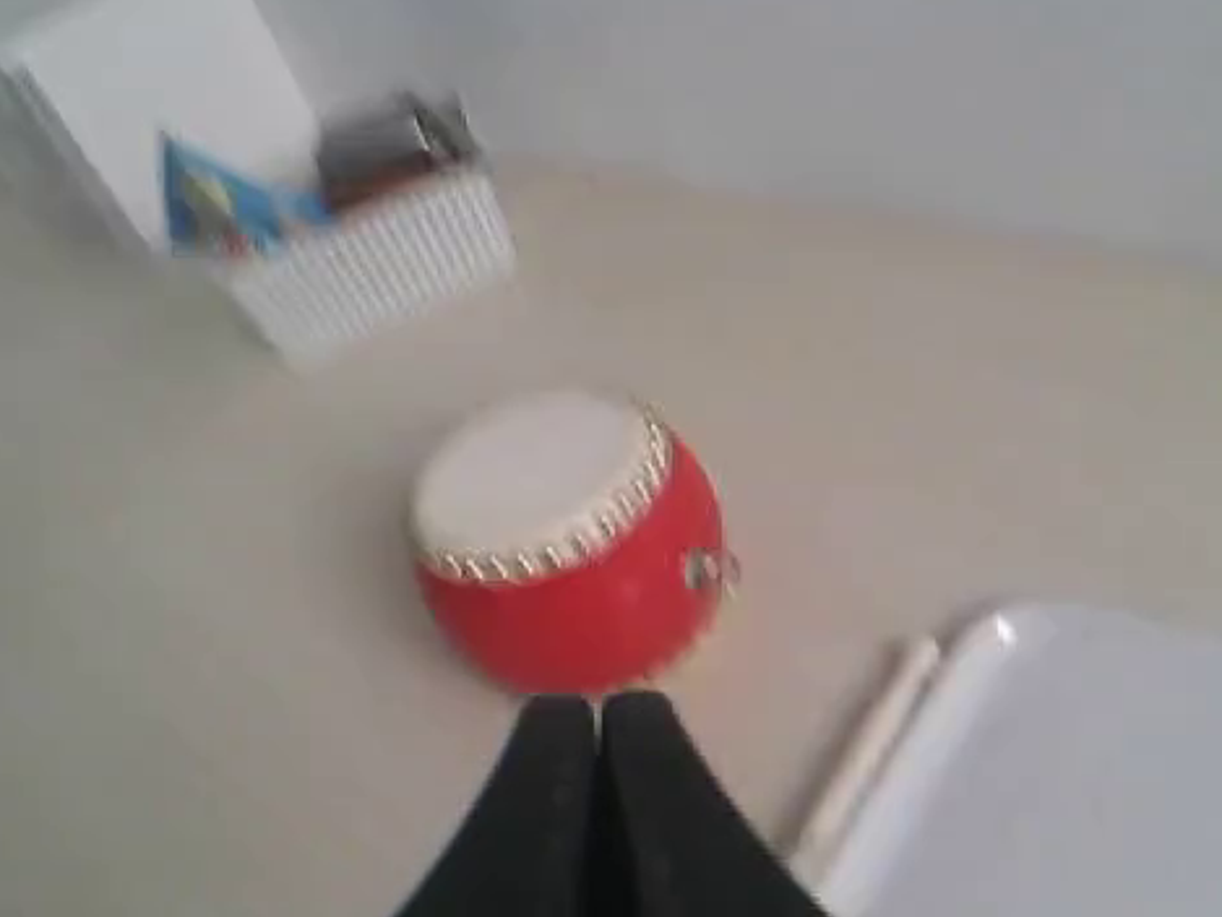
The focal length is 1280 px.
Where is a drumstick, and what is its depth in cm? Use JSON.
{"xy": [879, 730], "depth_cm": 49.8}
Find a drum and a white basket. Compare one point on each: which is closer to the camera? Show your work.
Drum: pixel (577, 564), depth ≈ 51.0 cm
White basket: pixel (428, 243), depth ≈ 91.7 cm
Depths: 51.0 < 91.7
Closer: drum
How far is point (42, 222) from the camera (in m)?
1.37
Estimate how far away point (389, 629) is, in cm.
65.3
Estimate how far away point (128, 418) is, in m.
0.95
